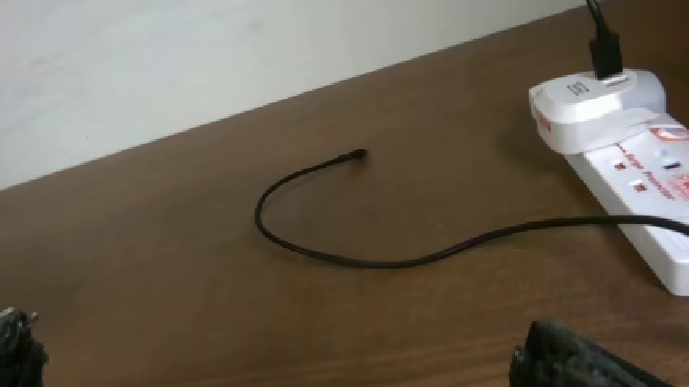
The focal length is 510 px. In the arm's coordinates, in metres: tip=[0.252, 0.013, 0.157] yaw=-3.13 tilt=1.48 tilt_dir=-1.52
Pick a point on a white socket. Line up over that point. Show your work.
White socket: at (663, 179)
Where the gripper would land: below the image
Error right in the image ≈ 0.171 m
Error up in the image ≈ 0.174 m
Image right, in the arm's axes = (cos(yaw), sin(yaw)) = (cos(-3.13), sin(-3.13)) = (-1.000, -0.012)
Image up, in the arm's axes = (-sin(yaw), cos(yaw)) = (0.012, -1.000)
Move = error right × image right + error up × image up = 0.171 × (-1.000, -0.012) + 0.174 × (0.012, -1.000) = (-0.169, -0.176) m
New position = tip + move = (0.252, 0.013) + (-0.169, -0.176) = (0.083, -0.163) m
Distance to move = √((-0.169)² + (-0.176)²) = 0.244 m
Lined up already (within 0.02 m)? 0.244 ≥ 0.02, so no
